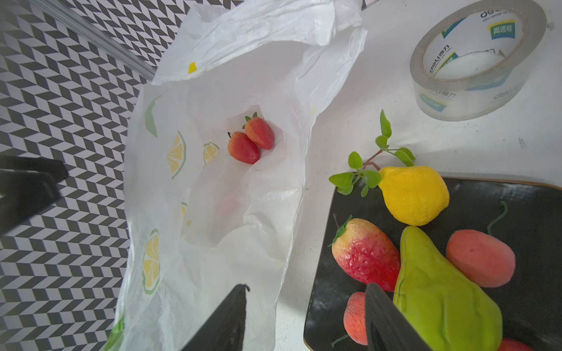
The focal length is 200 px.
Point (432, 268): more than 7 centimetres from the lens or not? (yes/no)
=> Yes
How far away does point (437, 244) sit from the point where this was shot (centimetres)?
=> It's 18.3 centimetres away.
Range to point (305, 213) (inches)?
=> It's roughly 11.6 inches from the lens.
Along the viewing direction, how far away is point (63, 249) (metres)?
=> Roughly 0.487 metres.
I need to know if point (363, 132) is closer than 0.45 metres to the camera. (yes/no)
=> Yes
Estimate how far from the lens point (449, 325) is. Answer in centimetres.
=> 12.7 centimetres from the camera.
